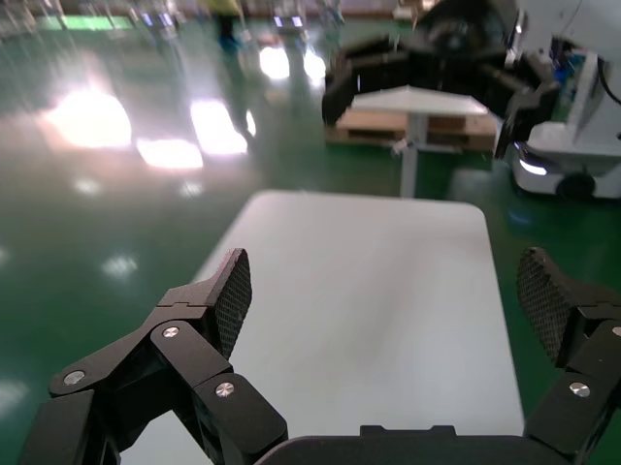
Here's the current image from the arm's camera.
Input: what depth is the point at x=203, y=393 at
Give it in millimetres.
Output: 89 millimetres.
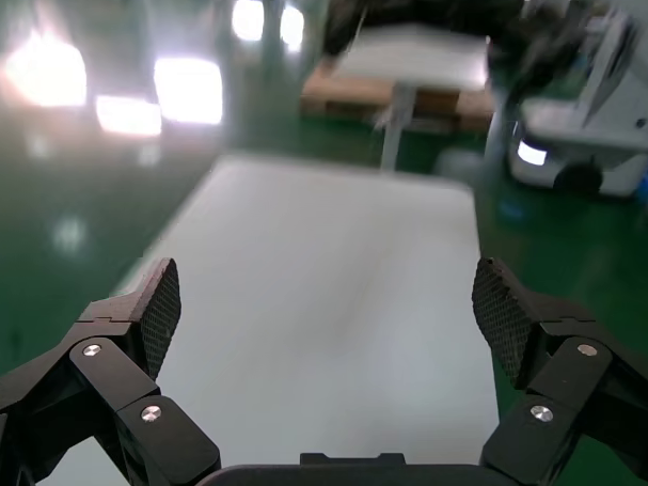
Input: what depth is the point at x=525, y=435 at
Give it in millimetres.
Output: 82 millimetres.
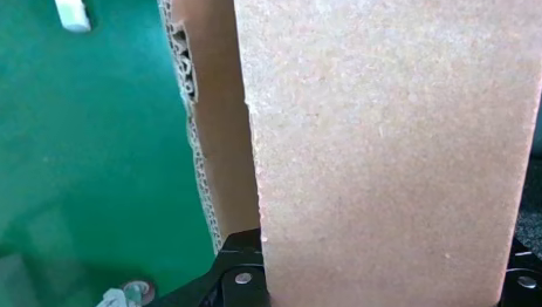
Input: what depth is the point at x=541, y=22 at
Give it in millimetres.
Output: 87 millimetres.
